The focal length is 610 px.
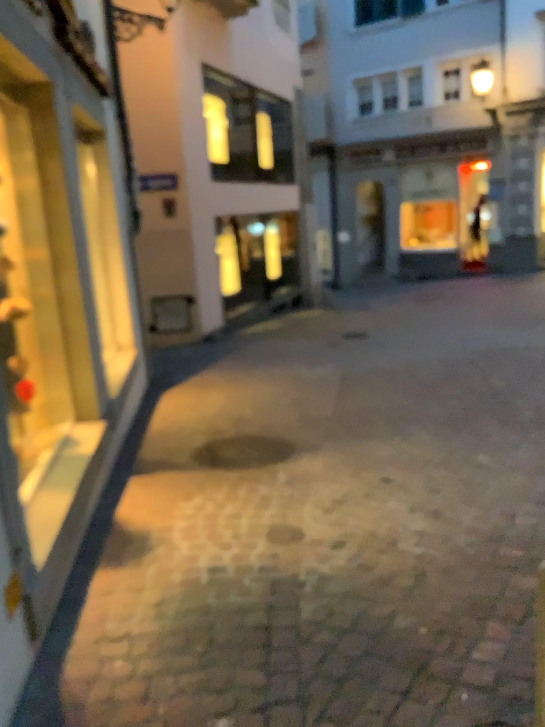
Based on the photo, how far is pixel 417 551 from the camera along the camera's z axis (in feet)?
8.40

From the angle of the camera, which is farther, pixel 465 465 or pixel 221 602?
pixel 465 465

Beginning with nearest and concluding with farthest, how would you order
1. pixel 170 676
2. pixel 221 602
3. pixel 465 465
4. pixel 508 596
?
pixel 170 676 < pixel 508 596 < pixel 221 602 < pixel 465 465

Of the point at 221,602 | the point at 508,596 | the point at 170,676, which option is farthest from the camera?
the point at 221,602

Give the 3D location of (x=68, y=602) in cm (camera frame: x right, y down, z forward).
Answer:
(-78, 95, 235)

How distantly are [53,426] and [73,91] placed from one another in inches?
80.5

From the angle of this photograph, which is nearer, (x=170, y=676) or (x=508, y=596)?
(x=170, y=676)

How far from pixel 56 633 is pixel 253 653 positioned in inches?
28.3

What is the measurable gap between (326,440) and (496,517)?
66.2 inches

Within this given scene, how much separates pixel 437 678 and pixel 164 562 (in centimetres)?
129

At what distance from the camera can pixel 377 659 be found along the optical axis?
6.39 feet

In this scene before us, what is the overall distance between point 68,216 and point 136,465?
5.31 feet

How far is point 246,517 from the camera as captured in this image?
3.13m

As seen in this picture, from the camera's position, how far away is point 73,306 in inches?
140

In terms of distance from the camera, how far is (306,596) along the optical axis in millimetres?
2346

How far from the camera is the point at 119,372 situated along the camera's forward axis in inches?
190

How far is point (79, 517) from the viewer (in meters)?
2.49

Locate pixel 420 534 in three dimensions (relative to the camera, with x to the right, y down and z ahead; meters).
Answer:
(0.66, 0.79, 2.71)

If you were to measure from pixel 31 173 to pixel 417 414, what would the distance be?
3.08 m

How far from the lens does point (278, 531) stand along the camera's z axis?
294 cm

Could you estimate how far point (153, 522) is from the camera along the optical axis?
309 centimetres

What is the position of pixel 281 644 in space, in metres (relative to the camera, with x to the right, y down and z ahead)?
(0.03, 0.98, 2.08)
